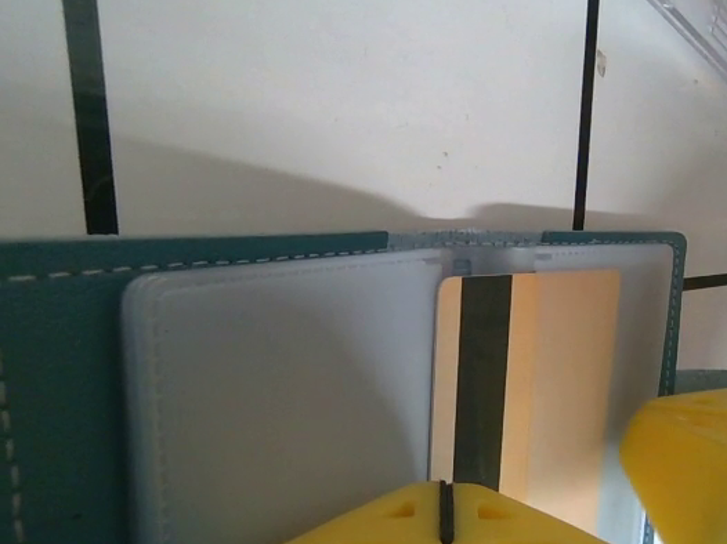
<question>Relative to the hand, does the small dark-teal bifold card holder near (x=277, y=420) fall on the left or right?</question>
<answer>Left.</answer>
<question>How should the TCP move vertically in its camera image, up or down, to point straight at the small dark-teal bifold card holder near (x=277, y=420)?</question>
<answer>Up.</answer>
